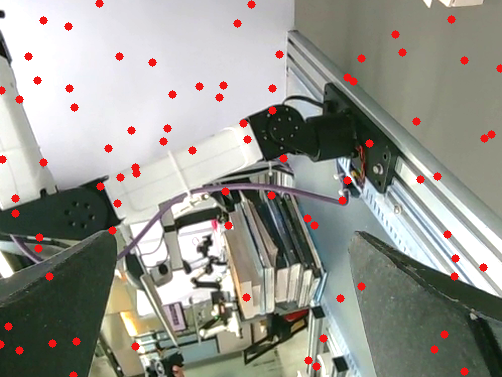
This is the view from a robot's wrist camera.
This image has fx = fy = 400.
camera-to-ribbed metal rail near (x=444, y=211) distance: 39.3 centimeters.
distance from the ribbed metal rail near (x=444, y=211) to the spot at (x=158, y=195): 31.2 centimeters.
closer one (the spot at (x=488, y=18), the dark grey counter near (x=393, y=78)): The spot at (x=488, y=18).
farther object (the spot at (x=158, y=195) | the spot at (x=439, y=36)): The spot at (x=158, y=195).
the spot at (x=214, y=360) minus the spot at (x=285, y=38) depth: 463.0 centimeters.
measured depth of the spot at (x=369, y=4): 45.4 centimeters.
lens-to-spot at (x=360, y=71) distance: 50.8 centimeters.
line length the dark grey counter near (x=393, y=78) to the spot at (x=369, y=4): 9.6 centimeters.
